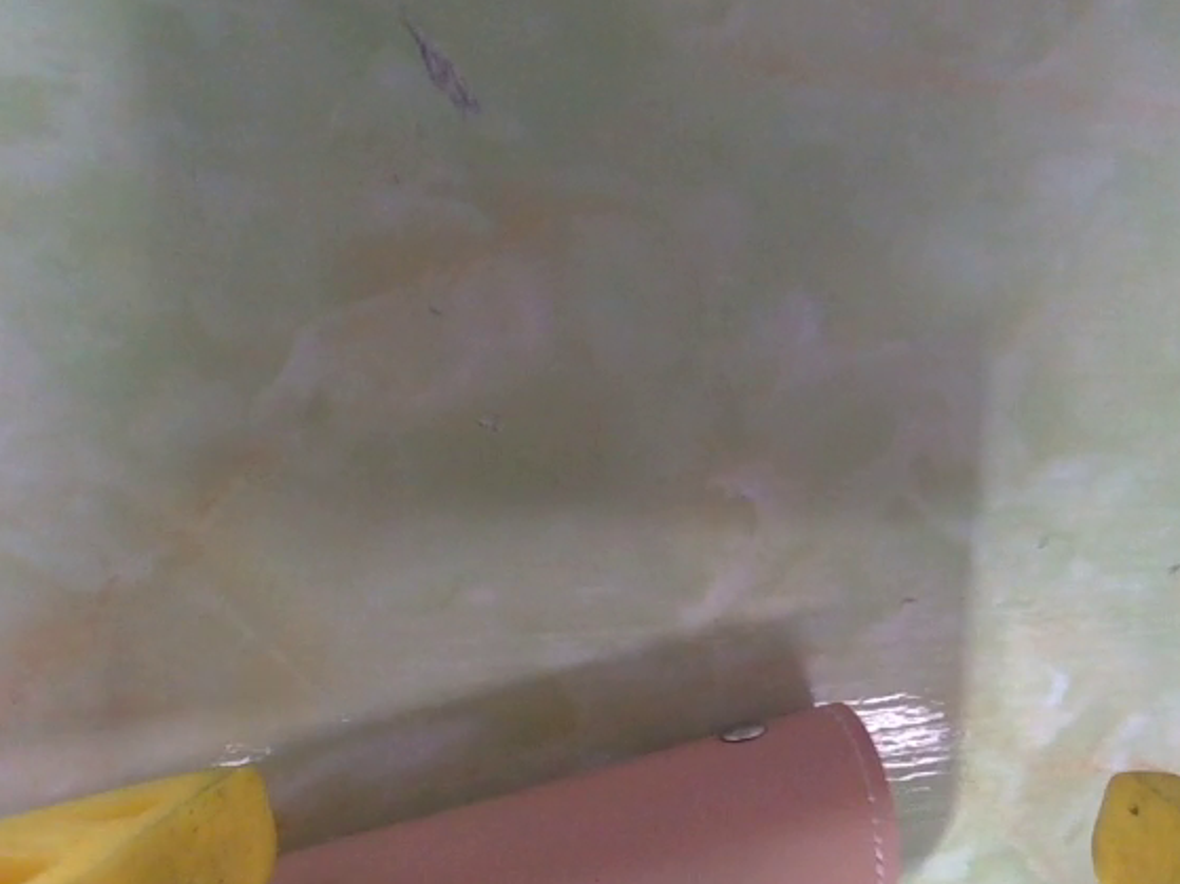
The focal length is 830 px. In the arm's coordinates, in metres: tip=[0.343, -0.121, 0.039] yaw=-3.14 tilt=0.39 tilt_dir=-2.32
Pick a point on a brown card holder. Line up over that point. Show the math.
Brown card holder: at (716, 872)
Going straight down, the gripper lands at: (632, 665)
Gap right in the picture ≈ 0.005 m
Gap up in the picture ≈ -0.018 m
Picture right, in the arm's axes = (cos(yaw), sin(yaw)) = (cos(-3.14), sin(-3.14)) = (-1.000, -0.002)
Picture up, in the arm's axes = (-sin(yaw), cos(yaw)) = (0.002, -1.000)
Move = gap right * picture right + gap up * picture up = 0.005 * (-1.000, -0.002) + (-0.018) * (0.002, -1.000) = (-0.005, 0.018) m
Goal = tip + move = (0.343, -0.121) + (-0.005, 0.018) = (0.338, -0.103) m
Distance to move = sqrt((-0.005)^2 + 0.018^2) = 0.019 m
Lined up before moving (within 0.02 m)? 0.019 < 0.02, so yes
